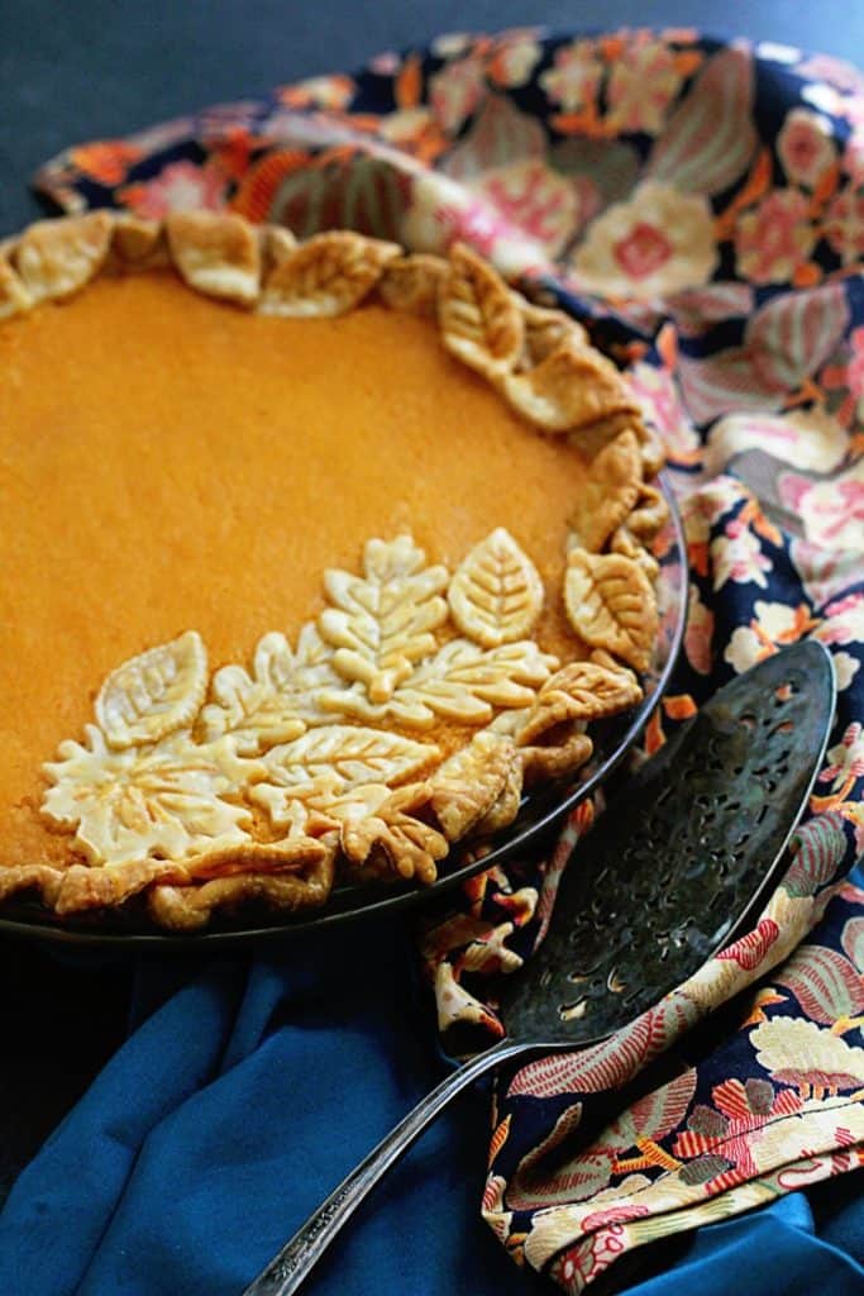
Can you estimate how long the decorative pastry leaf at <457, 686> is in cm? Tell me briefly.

Roughly 7.0 centimeters.

